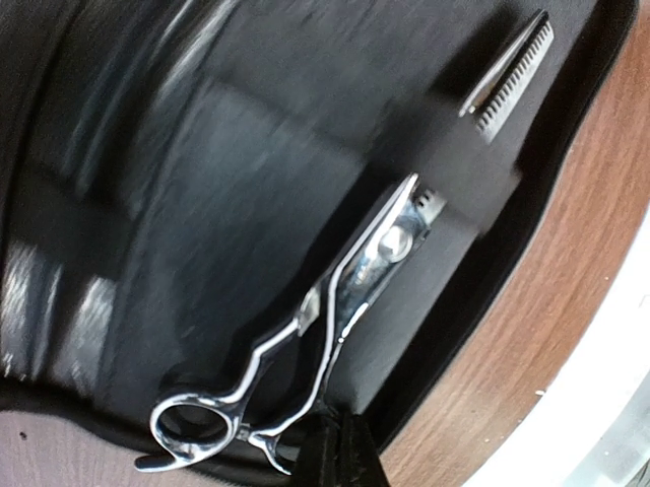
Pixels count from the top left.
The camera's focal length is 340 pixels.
Query: Would you say the case at [203, 203] lies more than 100 mm from where the camera is?
A. Yes B. No
Result: B.
Query: Pixel [352, 406] further away than pixel [306, 238]?
A. Yes B. No
Result: A.
Query: distance from camera to pixel [410, 472]?
A. 27 mm B. 59 mm C. 126 mm D. 272 mm
Result: C.
Query: What's the depth of pixel [363, 424] in this frame?
A. 60 mm B. 42 mm C. 119 mm D. 84 mm
Result: D.
Query: Need depth of pixel [605, 99] from the camera.
A. 89 mm B. 50 mm C. 158 mm D. 282 mm
Result: A.
Query: Tell me how far into the scene pixel [329, 333] sits, measured from the camera.
A. 127 mm B. 207 mm C. 47 mm D. 77 mm
Result: D.
Query: How far do you reckon pixel [605, 99] is from the case at [203, 203]?
A. 136 mm B. 50 mm C. 82 mm D. 224 mm
Result: A.
Query: Please tell me the depth of pixel [593, 295] as seen from the camera.
A. 119 mm B. 219 mm
Result: A.
